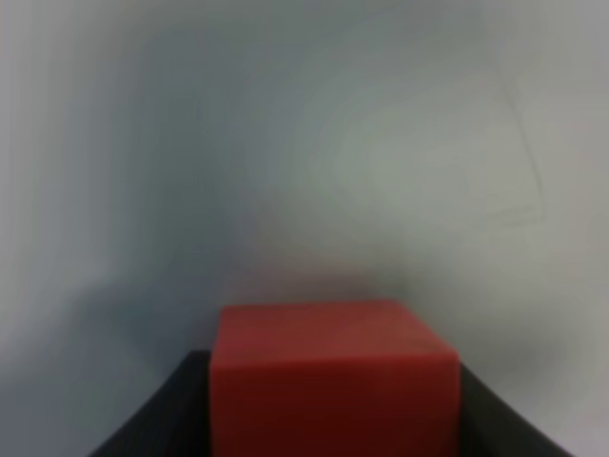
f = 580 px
[request] What distance is pixel [285, 199] from the camera at? No need to be exact. Spell it out.
[reply] one hundred twenty-three millimetres
[request] Range to pixel [350, 117]? No need to be exact. Spell it out.
[reply] one hundred twenty-two millimetres
[request] what's the real distance pixel [285, 199] to pixel [540, 416]
No need to be exact. Spell it out.
[reply] seventy-seven millimetres
[request] Estimate how far from the lens pixel [540, 416] is. No need to be exact. Spell it out.
[reply] one hundred thirty-four millimetres
[request] Give the depth of pixel [167, 191] relative to the camera. No need to be exact. Spell it out.
[reply] one hundred nineteen millimetres
